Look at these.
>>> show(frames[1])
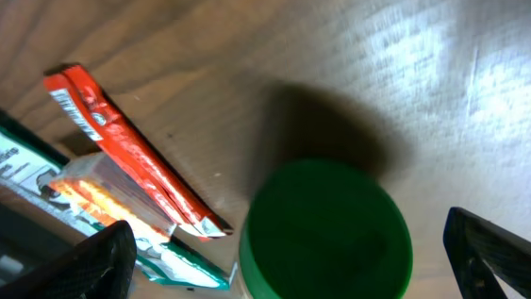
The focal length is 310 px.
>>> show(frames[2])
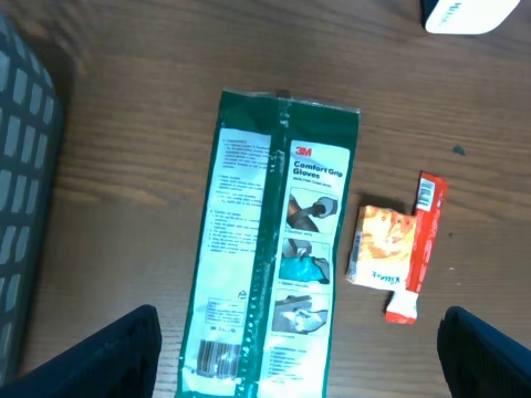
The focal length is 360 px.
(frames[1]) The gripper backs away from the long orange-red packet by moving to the right.
